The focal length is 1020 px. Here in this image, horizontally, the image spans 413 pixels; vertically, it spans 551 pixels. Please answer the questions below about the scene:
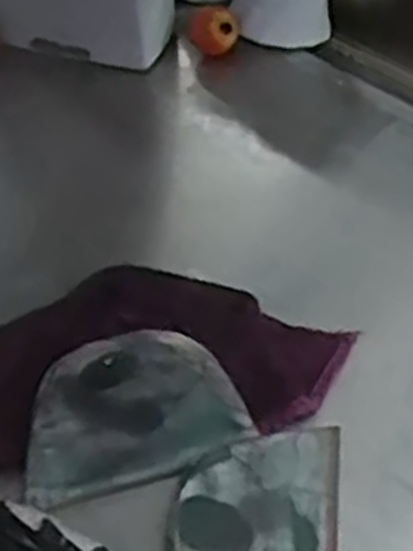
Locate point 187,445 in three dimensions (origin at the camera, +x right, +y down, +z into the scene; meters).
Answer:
(-0.007, 0.064, 0.392)

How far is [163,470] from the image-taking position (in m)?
0.389

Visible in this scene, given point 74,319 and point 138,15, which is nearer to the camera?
point 74,319

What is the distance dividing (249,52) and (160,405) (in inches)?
9.91

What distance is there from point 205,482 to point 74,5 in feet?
0.938

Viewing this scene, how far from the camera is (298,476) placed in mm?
383

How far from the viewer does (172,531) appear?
370 mm

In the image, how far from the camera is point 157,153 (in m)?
0.591

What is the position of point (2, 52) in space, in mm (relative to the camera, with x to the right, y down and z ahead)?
(-117, -127, 573)

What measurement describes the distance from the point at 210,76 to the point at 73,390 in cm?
24.1

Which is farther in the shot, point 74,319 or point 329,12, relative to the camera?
point 329,12

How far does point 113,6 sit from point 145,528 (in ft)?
0.916

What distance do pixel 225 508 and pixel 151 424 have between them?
4.5cm

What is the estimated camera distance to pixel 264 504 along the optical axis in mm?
375

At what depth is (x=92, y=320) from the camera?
16.23 inches

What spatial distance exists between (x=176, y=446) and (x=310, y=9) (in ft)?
0.911

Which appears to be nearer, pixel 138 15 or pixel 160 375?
pixel 160 375

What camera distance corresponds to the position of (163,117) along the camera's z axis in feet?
1.920

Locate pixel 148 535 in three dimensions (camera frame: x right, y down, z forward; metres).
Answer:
(-0.021, 0.093, 0.374)

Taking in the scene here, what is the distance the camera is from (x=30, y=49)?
0.573 metres

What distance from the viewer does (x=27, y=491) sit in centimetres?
38.5
